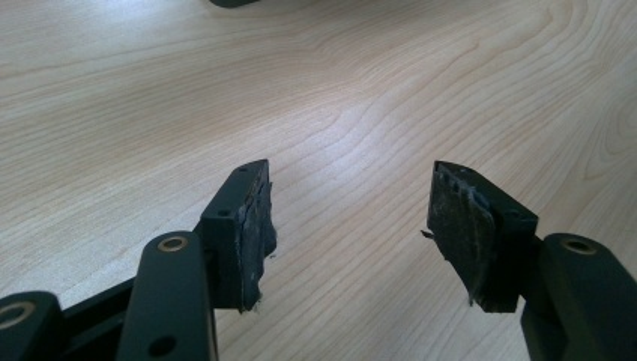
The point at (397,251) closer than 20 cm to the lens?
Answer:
yes
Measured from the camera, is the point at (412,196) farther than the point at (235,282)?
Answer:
yes
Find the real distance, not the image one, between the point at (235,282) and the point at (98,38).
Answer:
approximately 16.5 cm
